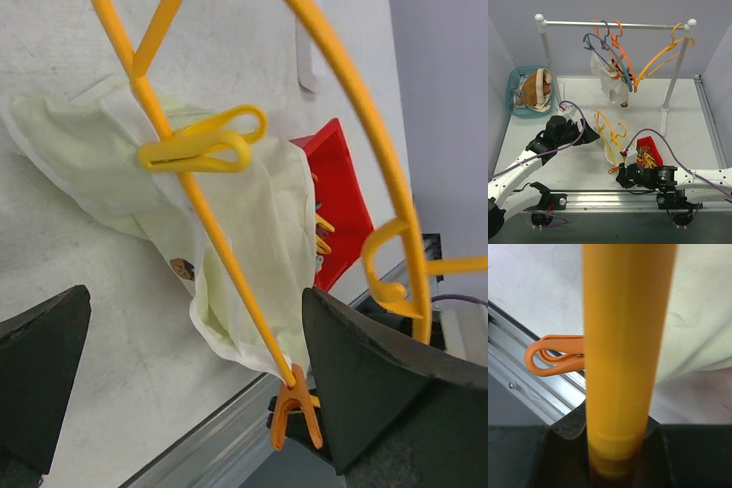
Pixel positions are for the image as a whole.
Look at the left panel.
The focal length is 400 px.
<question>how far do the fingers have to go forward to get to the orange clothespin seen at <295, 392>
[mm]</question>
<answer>15</answer>
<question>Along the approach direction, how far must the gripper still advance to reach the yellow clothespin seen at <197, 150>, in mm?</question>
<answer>41</answer>
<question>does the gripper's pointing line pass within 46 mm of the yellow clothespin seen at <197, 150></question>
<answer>Yes.</answer>
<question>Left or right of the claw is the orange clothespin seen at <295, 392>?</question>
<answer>right</answer>
